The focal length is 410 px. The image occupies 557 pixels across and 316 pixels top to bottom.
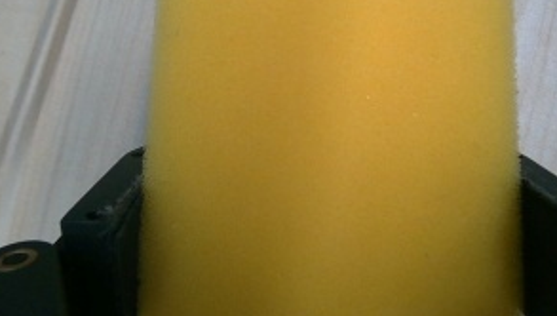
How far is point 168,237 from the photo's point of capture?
0.242ft

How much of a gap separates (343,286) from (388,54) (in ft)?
0.127

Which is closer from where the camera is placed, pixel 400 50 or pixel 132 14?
pixel 400 50

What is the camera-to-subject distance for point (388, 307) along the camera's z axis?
6.8 centimetres

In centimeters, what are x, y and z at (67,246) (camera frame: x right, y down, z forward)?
(-3.4, 1.4, 6.8)

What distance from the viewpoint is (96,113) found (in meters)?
0.140

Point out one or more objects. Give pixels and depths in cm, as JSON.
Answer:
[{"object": "sponge", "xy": [327, 132], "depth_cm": 6.7}]

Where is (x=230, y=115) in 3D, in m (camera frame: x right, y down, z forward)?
(-0.008, -0.007, 0.069)

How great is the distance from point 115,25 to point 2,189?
0.067 m

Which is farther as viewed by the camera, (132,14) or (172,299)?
(132,14)

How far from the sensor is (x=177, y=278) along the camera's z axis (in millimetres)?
73

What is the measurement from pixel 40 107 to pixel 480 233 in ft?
0.458

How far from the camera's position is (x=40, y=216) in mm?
137

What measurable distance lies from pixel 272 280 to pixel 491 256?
38 mm

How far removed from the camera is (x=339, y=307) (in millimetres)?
68

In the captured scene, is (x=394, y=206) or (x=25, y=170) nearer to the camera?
(x=394, y=206)

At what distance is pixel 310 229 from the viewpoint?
68 mm

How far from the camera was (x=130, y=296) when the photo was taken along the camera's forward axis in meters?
0.074
